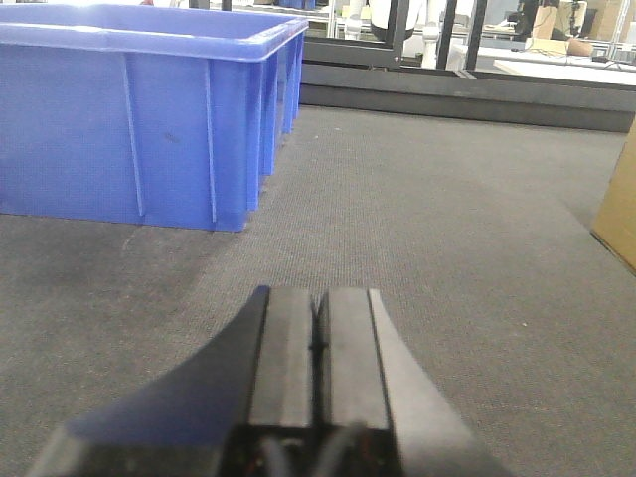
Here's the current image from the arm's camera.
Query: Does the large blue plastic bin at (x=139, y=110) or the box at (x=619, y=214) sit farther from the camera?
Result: The more distant is the box.
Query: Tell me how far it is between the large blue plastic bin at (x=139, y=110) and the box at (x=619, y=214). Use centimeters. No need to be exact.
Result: Straight line: 46 centimetres.
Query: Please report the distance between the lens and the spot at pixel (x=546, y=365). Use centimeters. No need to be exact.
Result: The spot at pixel (x=546, y=365) sits about 32 centimetres away.
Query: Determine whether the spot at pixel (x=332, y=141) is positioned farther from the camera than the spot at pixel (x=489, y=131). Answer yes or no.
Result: no
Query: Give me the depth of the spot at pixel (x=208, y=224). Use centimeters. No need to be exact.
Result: Its depth is about 44 centimetres.
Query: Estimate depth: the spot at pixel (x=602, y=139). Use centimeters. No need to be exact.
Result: Its depth is about 93 centimetres.
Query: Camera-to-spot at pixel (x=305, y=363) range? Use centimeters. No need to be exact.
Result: Close to 8 centimetres.
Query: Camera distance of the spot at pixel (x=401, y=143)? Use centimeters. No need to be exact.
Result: Estimated at 80 centimetres.
